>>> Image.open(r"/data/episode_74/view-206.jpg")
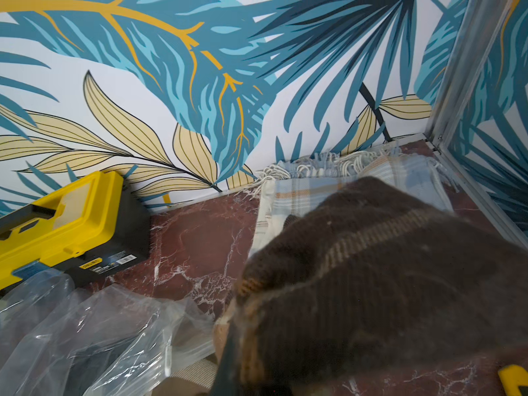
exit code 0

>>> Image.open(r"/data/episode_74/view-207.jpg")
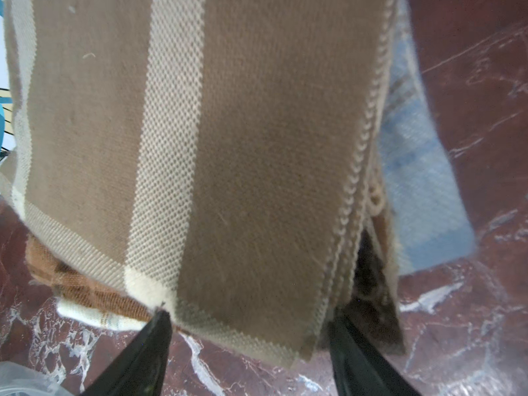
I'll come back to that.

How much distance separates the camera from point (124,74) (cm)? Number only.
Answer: 8.4
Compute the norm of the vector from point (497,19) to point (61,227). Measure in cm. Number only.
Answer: 25.5
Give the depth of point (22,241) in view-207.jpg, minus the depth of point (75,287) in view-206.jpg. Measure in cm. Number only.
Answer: -23.7
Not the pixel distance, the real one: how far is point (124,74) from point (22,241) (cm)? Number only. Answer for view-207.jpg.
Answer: 36.1
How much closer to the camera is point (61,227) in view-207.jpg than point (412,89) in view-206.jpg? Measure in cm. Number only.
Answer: 35.1
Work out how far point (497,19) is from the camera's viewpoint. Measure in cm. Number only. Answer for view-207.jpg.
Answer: 12.3
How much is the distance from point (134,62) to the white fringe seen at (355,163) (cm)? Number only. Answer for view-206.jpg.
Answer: 45.2
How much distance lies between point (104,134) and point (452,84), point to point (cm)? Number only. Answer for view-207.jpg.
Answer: 17.8
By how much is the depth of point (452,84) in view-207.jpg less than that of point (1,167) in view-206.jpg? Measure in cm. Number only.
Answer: 33.5
